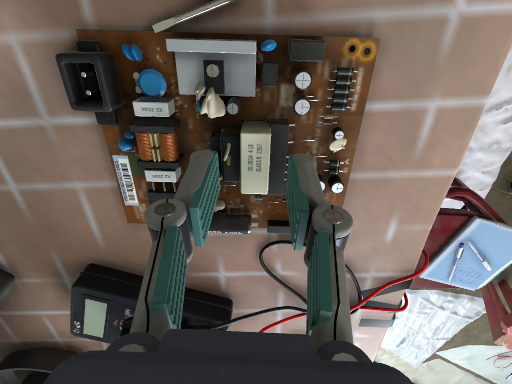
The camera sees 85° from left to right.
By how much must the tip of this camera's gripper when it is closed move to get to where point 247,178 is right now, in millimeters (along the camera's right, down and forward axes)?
(-3, -6, 19)

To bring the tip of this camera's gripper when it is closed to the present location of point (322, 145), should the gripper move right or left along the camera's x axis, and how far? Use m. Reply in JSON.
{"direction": "right", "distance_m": 0.041}

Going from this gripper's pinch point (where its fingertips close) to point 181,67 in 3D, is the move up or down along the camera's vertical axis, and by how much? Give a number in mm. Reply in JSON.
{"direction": "up", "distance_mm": 62}

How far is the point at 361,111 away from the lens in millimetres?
154

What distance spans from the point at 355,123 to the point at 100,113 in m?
0.143

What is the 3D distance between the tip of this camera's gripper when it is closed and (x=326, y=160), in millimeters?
58

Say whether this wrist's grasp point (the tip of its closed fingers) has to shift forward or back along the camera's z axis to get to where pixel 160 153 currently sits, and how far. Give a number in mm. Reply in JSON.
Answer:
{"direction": "forward", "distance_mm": 20}

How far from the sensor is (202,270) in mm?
228

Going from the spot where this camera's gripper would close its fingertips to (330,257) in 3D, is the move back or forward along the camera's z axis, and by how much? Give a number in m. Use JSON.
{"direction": "back", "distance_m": 0.048}

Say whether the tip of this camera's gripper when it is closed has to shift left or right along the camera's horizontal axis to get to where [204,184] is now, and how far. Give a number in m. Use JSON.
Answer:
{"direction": "left", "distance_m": 0.020}

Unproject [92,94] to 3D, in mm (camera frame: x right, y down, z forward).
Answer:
(-87, -52, 148)

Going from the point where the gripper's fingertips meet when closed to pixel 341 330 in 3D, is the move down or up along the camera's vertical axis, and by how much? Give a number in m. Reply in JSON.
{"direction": "down", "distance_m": 0.040}

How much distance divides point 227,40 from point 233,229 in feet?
0.357

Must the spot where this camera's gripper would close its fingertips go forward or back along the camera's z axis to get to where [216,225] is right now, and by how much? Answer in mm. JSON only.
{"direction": "forward", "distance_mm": 44}

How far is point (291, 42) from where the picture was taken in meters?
0.130

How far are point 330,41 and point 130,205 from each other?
0.519 feet

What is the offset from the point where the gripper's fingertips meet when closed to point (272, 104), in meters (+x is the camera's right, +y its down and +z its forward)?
(0.011, -0.046, 0.017)

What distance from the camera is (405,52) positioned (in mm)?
142

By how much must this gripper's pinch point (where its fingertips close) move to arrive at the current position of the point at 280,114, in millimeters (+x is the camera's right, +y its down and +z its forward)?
(16, -41, 19)

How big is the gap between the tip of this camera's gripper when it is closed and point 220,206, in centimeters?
5.0
